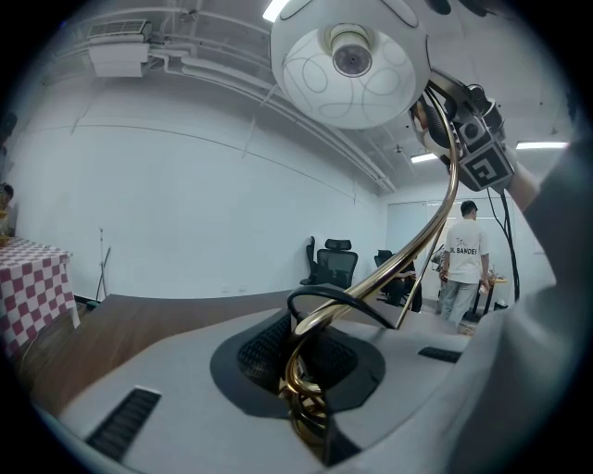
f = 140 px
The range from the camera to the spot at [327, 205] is 2.33 meters.
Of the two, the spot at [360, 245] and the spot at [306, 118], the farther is the spot at [360, 245].
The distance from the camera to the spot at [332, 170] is 2.39 meters.
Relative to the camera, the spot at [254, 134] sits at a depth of 1.56 meters.
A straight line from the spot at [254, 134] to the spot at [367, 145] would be 2.43 meters long.
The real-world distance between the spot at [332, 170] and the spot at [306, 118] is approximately 1.10 meters.
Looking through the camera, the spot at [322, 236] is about 2.30 meters away.
